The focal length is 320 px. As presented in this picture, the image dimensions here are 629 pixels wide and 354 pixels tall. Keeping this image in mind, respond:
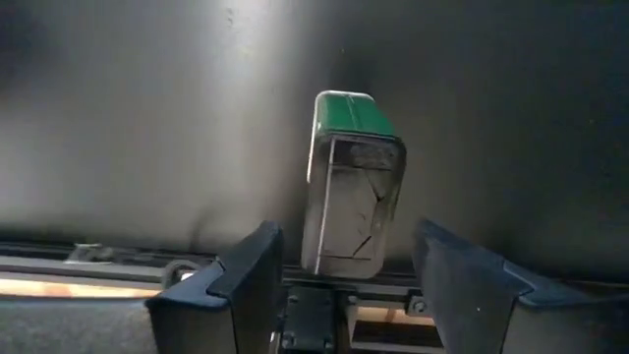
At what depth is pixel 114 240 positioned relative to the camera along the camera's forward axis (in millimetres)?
217

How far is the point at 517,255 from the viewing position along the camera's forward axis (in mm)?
221

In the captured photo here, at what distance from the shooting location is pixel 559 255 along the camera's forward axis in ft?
0.722

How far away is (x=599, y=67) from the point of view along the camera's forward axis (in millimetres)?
166

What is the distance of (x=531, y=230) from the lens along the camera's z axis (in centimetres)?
21.1

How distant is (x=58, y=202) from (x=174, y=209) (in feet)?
0.250

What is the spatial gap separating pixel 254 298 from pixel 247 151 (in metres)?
0.131

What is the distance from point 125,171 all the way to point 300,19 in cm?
13.8

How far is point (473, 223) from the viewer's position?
20.9cm

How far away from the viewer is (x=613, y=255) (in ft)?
0.722

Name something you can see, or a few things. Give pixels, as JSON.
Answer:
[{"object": "small green tin", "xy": [355, 187]}]

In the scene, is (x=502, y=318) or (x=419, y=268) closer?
(x=502, y=318)

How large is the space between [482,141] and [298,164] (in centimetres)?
10.8

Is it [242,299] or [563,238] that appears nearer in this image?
[242,299]

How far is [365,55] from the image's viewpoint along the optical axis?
0.165 metres

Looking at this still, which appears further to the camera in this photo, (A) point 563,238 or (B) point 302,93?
(A) point 563,238

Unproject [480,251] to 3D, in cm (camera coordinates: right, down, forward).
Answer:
(4.1, 1.8, 7.9)

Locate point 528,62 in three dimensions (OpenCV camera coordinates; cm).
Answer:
(11.1, -6.2, 16.5)
